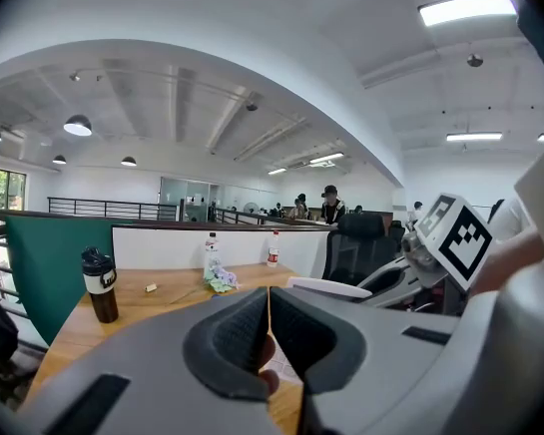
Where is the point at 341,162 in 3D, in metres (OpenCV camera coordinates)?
(2.262, -1.777, 4.467)

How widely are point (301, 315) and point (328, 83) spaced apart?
2141 mm

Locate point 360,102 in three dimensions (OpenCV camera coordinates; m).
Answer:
(1.365, -1.736, 1.765)

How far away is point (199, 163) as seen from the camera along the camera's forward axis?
4.955 metres

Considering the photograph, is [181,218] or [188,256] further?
[181,218]

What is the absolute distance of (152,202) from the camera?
4460 millimetres

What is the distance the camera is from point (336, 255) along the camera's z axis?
1.118 metres

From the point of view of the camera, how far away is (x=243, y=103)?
2.611 m

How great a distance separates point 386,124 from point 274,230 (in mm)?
3407

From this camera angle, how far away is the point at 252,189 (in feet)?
18.601

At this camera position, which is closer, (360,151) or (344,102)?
(344,102)

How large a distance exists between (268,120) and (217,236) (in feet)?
12.179

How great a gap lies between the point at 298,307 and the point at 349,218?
1151 millimetres

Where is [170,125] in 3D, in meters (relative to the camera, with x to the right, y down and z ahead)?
(-2.984, -2.746, 3.472)

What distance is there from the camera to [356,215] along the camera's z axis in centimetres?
104.9

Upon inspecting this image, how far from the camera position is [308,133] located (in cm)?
365.6

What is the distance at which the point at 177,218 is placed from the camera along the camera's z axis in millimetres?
4900

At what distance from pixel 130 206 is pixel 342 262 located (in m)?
6.284

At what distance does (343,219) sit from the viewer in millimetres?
1109

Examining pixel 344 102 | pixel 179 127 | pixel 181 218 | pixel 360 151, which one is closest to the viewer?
pixel 344 102

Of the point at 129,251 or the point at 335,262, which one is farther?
the point at 335,262

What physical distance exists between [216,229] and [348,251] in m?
0.945

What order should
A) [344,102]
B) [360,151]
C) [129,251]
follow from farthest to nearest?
[360,151] → [344,102] → [129,251]
